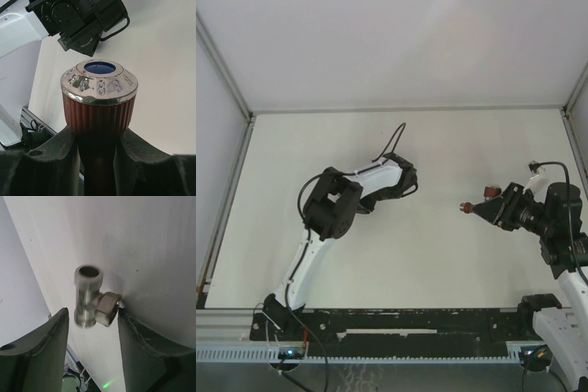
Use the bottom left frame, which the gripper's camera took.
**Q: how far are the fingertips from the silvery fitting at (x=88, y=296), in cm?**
The gap is 3.1 cm.

